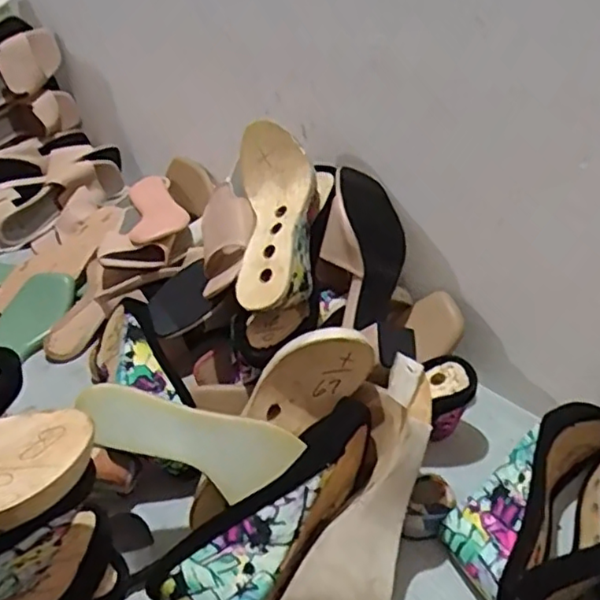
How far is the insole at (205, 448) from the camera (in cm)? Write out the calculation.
Edges: (85, 389), (278, 476)
Real size: about 18.5 cm
Apparent size = sqrt((278 - 85)^2 + (476 - 389)^2) = 212 px
Focal length: about 620 px
Distance from the camera = focal length * real size / apparent size = 620 * 18.5 / 212 = 54.1 cm
